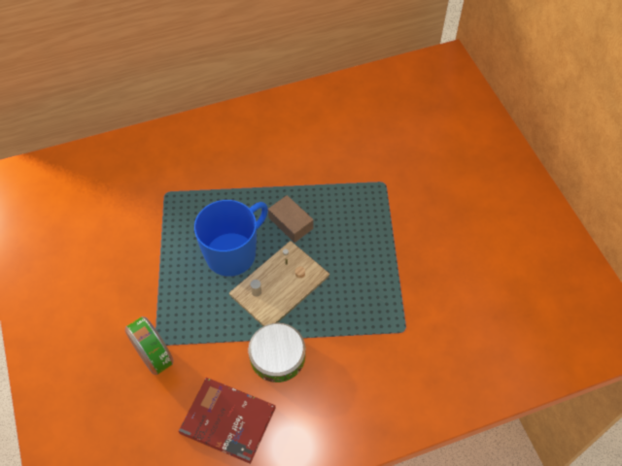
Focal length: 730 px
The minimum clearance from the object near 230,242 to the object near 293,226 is 0.5 inches.
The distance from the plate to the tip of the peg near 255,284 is 1.1 inches.
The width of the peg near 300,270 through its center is 0.6 inches.
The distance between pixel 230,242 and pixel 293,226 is 4.3 inches.
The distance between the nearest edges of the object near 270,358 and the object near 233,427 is 1.2 inches.
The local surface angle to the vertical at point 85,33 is 0 degrees.
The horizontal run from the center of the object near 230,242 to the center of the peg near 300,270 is 4.8 inches.
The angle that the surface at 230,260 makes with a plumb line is 4 degrees.
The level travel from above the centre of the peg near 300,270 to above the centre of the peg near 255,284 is 3.0 inches.
